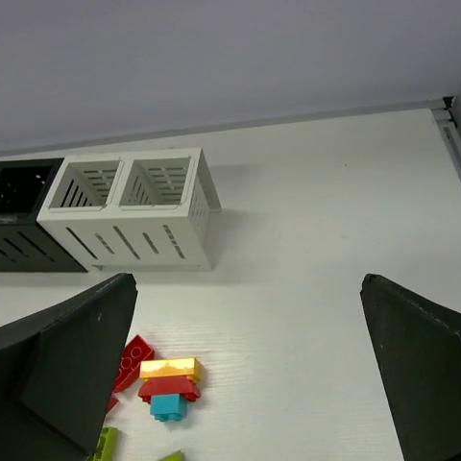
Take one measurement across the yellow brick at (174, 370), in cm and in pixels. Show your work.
Physical span: about 6.8 cm
Edges: (140, 370), (201, 370)
Span in pixels = 201 - 140 = 61 px
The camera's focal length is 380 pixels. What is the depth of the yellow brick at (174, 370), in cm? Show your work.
Depth = focal length * physical span / span in pixels = 380 * 6.8 / 61 = 42.4 cm
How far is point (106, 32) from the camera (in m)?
0.55
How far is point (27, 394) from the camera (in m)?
0.08
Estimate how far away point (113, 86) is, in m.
0.63
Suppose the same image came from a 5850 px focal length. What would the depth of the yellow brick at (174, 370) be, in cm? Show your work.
Depth = focal length * physical span / span in pixels = 5850 * 6.8 / 61 = 652.1 cm
